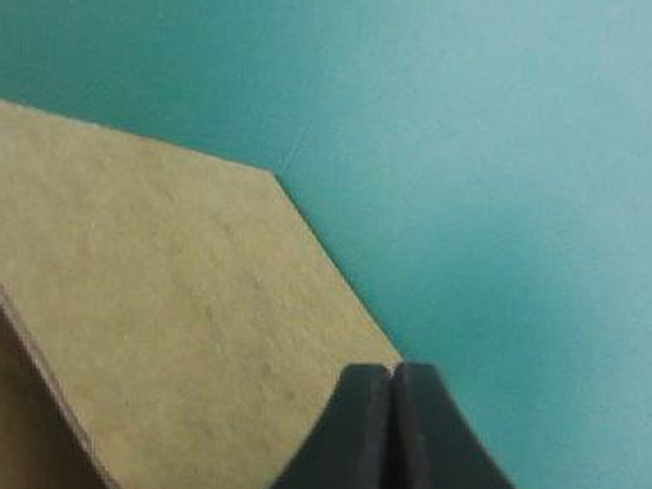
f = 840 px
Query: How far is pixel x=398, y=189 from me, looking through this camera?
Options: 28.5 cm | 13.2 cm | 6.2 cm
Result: 28.5 cm
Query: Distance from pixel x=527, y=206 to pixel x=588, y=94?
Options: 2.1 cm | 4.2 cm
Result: 4.2 cm
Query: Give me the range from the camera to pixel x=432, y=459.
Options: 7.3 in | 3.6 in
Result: 3.6 in
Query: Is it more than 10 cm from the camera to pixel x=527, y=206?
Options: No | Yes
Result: Yes
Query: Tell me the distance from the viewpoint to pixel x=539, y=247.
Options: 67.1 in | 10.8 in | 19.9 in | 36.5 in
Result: 10.8 in
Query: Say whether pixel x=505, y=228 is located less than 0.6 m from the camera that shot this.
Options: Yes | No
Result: Yes
